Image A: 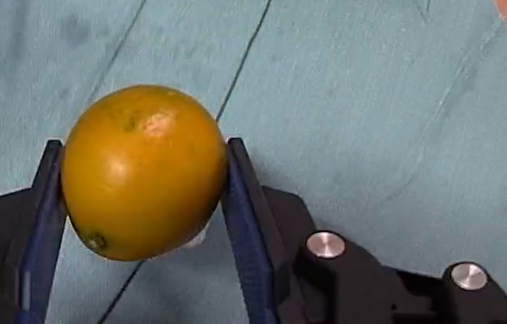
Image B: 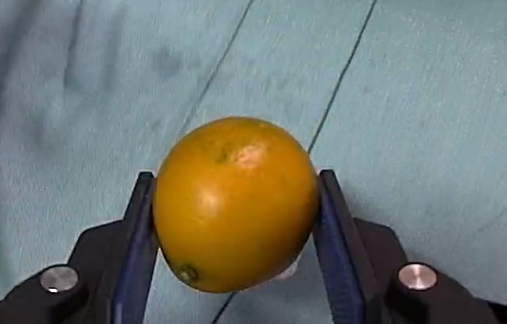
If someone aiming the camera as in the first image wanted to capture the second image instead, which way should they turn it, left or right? Left
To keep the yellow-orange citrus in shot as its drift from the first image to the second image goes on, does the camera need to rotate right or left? Right
